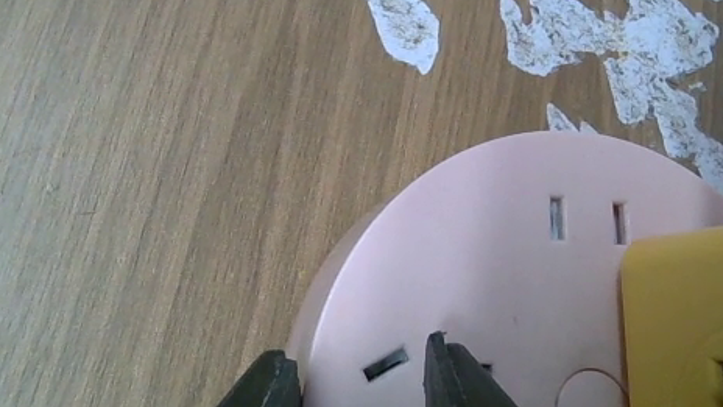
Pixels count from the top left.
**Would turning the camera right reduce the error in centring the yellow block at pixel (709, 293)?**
Yes

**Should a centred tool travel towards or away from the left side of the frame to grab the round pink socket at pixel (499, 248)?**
Away from

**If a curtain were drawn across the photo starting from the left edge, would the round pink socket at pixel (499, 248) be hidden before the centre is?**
No

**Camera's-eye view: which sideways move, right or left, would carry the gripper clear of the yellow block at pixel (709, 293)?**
Left

